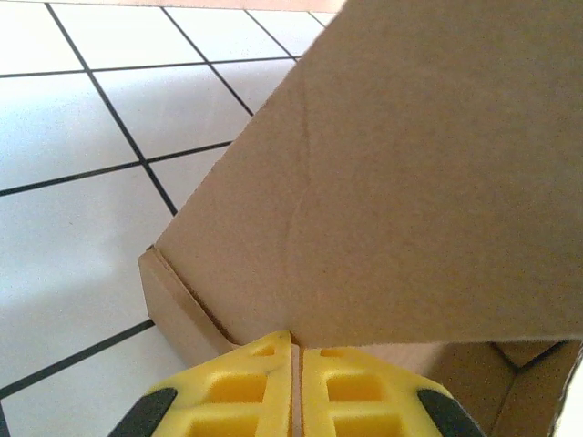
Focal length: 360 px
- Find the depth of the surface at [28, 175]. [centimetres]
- 19.7 centimetres
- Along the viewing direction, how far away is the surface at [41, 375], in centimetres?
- 14.3 centimetres
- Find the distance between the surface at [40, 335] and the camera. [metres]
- 0.152 metres
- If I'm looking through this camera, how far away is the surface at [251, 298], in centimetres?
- 10.1 centimetres
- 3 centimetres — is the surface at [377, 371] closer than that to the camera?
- No
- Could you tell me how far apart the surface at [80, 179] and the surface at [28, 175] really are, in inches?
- 1.0 inches
